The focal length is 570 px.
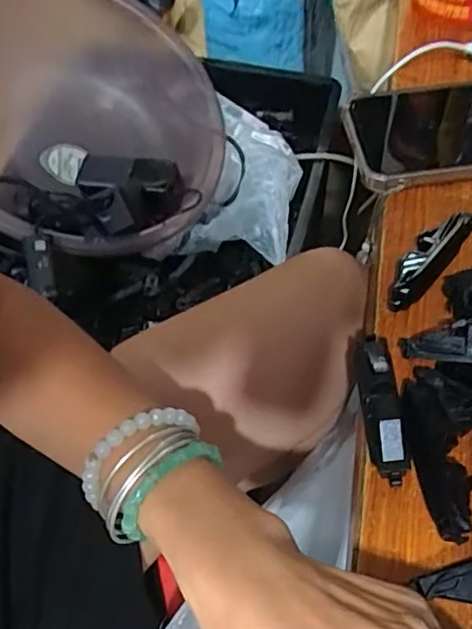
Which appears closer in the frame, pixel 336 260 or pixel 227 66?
pixel 336 260

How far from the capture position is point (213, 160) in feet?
2.82

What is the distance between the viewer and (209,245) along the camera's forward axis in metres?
0.80

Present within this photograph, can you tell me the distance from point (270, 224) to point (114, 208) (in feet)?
0.67

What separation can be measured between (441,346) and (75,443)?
0.616ft

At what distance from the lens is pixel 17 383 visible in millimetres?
285

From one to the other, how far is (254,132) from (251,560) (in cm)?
71.0

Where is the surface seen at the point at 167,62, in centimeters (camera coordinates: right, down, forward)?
(-9.3, -34.7, 94.3)

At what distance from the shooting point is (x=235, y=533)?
0.706 feet

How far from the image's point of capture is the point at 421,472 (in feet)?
0.85

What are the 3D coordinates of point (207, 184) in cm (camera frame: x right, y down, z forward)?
(-3.4, -16.9, 86.0)

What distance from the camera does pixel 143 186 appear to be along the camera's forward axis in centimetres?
80.7

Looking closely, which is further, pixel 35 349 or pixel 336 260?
pixel 336 260

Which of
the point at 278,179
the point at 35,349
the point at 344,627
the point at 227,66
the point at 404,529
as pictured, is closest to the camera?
the point at 344,627

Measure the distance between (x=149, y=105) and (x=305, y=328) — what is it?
0.67 m

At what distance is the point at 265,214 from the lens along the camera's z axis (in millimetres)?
811

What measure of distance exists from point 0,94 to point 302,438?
70.1 centimetres

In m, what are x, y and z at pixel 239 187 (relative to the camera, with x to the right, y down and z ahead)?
(0.008, -0.160, 0.831)

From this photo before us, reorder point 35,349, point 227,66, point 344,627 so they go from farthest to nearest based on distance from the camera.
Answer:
1. point 227,66
2. point 35,349
3. point 344,627

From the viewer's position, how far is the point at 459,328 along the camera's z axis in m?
0.29

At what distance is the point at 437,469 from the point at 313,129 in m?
0.79

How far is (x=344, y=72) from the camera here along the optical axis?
92.8 centimetres

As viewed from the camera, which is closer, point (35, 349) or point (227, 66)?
point (35, 349)
